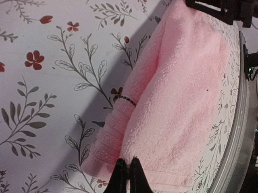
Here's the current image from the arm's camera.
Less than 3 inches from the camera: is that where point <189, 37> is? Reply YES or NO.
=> NO
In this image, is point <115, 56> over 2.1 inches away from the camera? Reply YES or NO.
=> YES
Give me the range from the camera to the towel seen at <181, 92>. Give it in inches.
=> 5.7 inches
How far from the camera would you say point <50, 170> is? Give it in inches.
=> 3.5 inches
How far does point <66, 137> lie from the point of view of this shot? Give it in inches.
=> 3.9 inches
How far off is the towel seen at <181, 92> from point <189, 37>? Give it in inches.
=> 3.1 inches
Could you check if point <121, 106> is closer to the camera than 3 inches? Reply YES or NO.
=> NO
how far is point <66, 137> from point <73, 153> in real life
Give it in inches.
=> 0.6 inches
